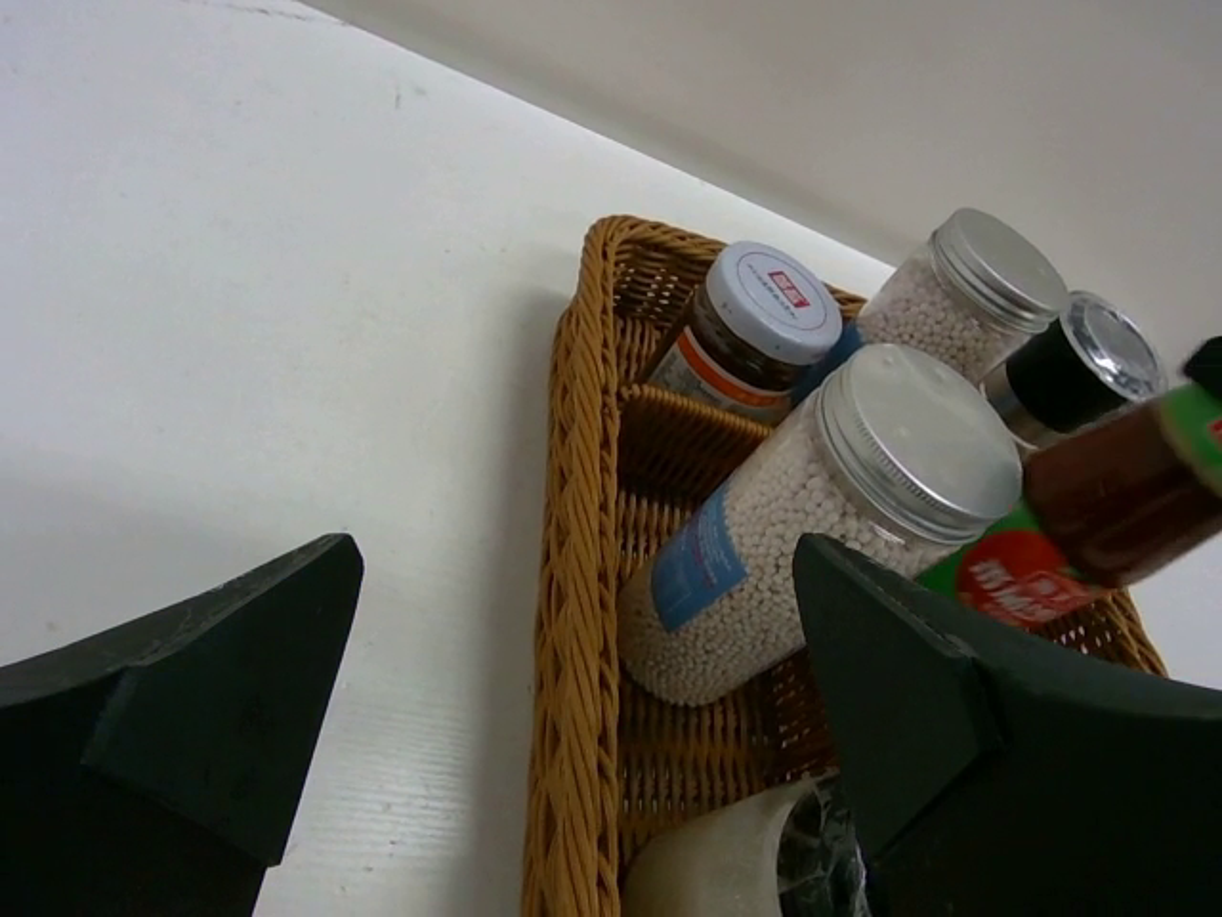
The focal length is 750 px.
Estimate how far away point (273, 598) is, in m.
0.11
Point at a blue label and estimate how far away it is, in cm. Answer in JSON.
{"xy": [697, 568], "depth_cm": 24.2}
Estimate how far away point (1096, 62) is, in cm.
51.3
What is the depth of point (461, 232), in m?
0.41
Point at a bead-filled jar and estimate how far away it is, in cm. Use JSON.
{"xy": [892, 463], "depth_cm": 18.1}
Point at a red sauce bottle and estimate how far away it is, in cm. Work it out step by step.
Pixel: (1121, 497)
Opposite edges: (1060, 444), (1145, 576)
Size in the image = √((1145 - 1060)² + (576 - 444)²) = 157 px
True size ≈ 4.2 cm
Depth = focal length · true size / size in the image = 750 · 4.2 / 157 = 20.1 cm
